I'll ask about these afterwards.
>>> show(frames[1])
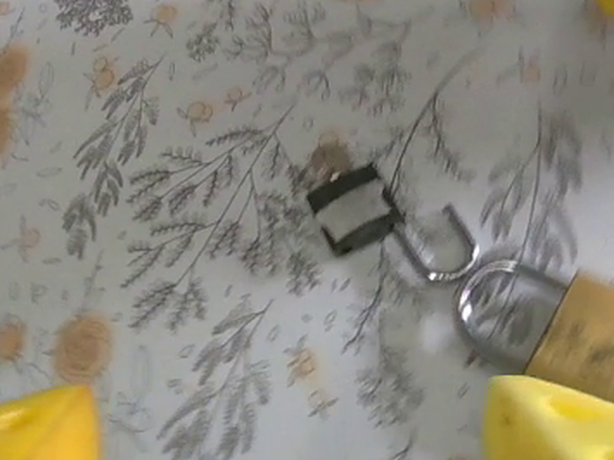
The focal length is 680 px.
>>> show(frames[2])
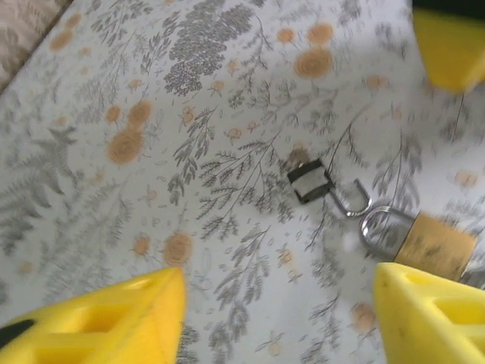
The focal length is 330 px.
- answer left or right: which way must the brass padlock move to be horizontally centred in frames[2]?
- left
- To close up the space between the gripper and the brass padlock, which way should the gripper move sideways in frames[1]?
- right
